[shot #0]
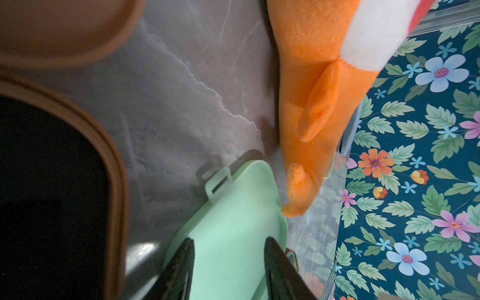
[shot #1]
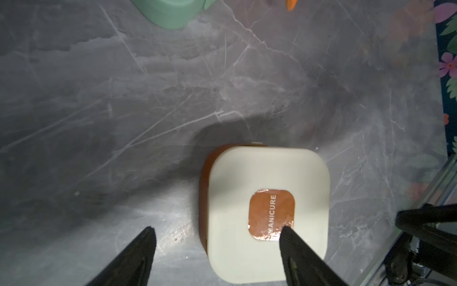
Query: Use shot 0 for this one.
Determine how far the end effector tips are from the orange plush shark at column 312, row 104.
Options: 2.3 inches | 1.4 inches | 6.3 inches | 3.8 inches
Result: 3.8 inches
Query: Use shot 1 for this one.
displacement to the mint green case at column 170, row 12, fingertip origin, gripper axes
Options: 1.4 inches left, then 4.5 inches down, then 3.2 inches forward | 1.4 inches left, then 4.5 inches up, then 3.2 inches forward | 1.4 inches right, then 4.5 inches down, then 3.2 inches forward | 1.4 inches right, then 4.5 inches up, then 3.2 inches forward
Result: 1.4 inches left, then 4.5 inches up, then 3.2 inches forward
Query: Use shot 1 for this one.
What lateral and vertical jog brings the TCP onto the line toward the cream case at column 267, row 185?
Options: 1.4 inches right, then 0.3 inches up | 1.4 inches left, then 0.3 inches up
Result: 1.4 inches right, then 0.3 inches up
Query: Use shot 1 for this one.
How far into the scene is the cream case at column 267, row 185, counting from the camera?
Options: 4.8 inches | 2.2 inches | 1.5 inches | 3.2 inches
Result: 4.8 inches
